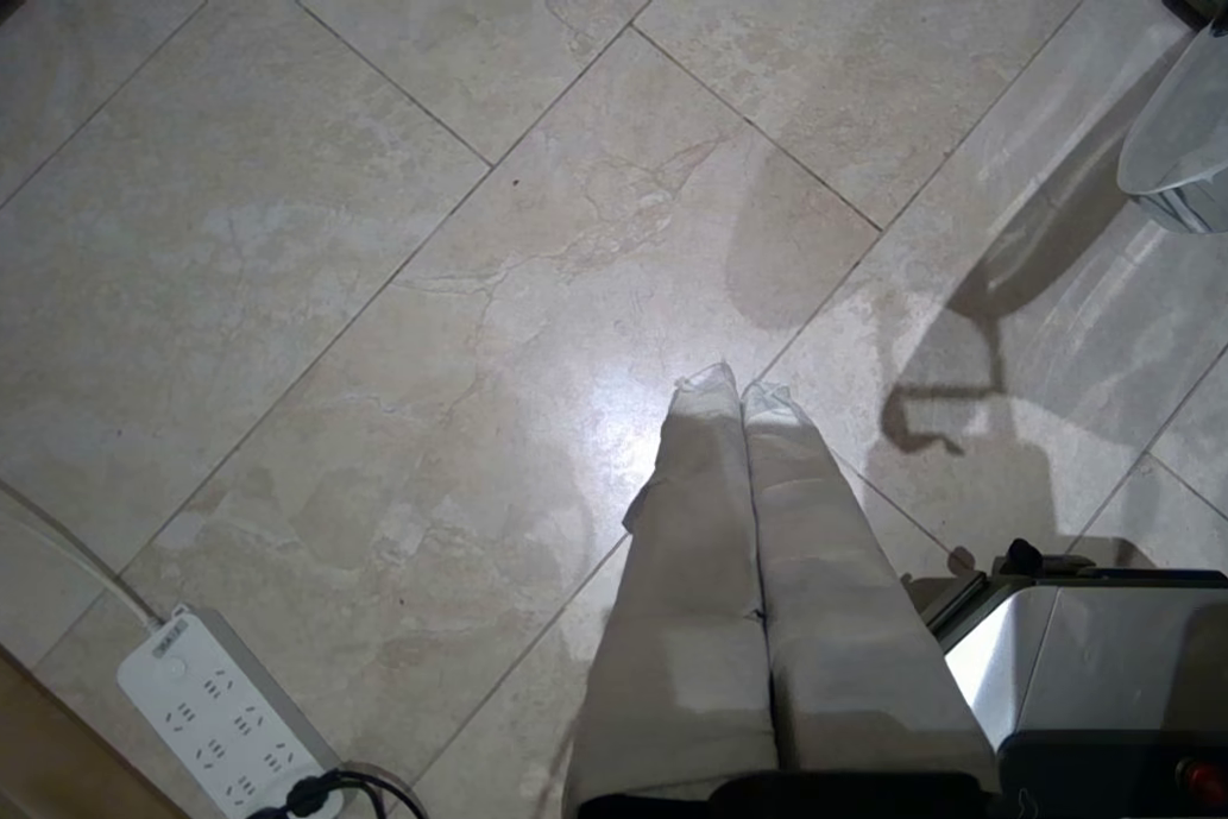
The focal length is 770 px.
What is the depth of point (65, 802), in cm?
64.3
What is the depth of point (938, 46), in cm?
78.7
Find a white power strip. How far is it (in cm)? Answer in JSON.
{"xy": [221, 719], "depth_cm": 69.9}
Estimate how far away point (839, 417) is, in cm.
75.0
